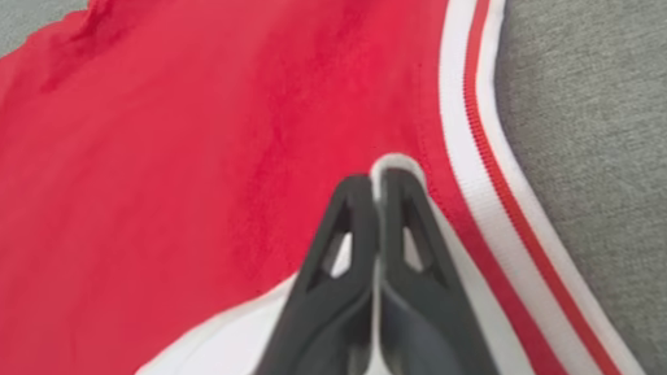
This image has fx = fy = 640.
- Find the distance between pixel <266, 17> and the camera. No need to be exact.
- Around 0.21 m.
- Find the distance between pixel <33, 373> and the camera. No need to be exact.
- Around 0.25 m.
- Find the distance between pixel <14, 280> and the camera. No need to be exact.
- Around 0.27 m.
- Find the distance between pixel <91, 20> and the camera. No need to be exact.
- Around 0.27 m.
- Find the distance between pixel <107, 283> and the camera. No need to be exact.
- Around 0.23 m.
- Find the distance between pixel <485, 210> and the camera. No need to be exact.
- Around 0.15 m.
